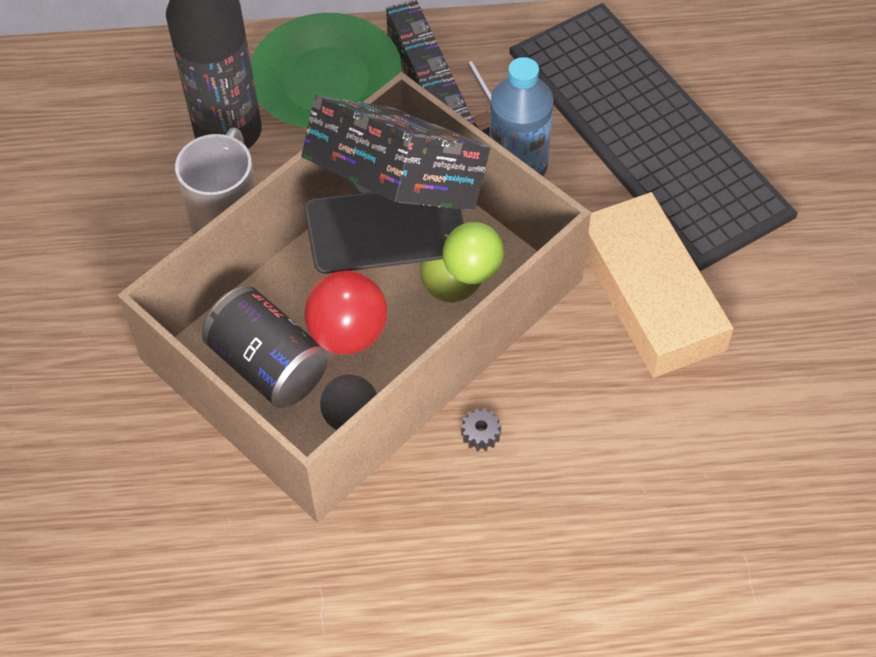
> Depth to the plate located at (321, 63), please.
170 cm
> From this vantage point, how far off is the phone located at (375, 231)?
145 cm
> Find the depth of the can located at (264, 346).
142 cm
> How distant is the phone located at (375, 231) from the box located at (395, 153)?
12 cm
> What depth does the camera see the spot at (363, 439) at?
136 cm
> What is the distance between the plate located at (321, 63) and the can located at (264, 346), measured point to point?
43 cm
